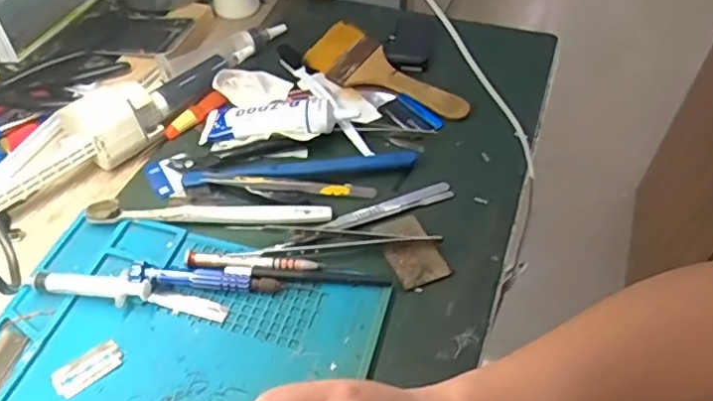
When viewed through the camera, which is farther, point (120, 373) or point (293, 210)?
point (293, 210)

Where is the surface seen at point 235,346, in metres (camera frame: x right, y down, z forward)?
(-0.078, 0.095, 0.376)

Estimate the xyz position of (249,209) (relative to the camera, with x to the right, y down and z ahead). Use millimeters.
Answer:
(-82, 7, 447)

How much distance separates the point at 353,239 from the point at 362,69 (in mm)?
198

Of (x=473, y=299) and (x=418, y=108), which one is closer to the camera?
(x=473, y=299)

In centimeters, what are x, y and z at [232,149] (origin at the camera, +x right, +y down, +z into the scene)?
(-10.5, -4.3, 50.0)

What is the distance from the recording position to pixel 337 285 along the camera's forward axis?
0.407 metres

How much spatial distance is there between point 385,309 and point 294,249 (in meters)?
0.079

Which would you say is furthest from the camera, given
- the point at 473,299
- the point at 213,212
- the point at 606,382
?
the point at 213,212

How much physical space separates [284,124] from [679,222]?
1239 mm

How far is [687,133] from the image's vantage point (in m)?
1.230

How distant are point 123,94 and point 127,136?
3.3 cm

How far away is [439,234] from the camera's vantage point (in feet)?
1.426

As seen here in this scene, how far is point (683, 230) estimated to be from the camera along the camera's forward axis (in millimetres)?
1434

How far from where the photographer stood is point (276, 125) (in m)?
0.497

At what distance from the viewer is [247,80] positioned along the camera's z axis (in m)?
0.544

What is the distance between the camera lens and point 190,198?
46.8cm

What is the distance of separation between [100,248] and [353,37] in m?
0.309

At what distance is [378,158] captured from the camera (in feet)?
1.576

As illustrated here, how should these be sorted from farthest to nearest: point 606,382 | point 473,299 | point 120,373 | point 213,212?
point 213,212 → point 473,299 → point 120,373 → point 606,382

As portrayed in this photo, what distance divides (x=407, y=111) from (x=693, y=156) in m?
0.981

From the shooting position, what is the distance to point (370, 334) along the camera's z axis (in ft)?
1.268

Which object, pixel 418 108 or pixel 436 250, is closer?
pixel 436 250
